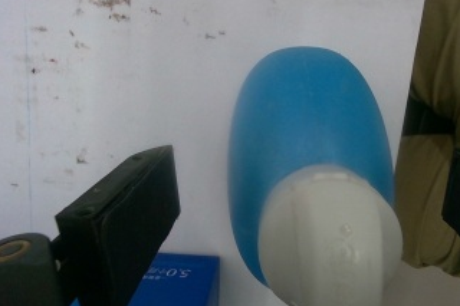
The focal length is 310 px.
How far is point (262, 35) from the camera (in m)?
0.24
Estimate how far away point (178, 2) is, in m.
0.23
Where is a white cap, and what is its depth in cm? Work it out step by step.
Position in the image: (331, 232)
Endpoints: (259, 238), (401, 238)
Span in pixels = 401 − 259 = 142 px
Physical span ≈ 3.0 cm
Distance = focal length × physical span ÷ span in pixels = 310 × 3.0 ÷ 142 = 6.5 cm
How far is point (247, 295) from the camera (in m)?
0.27
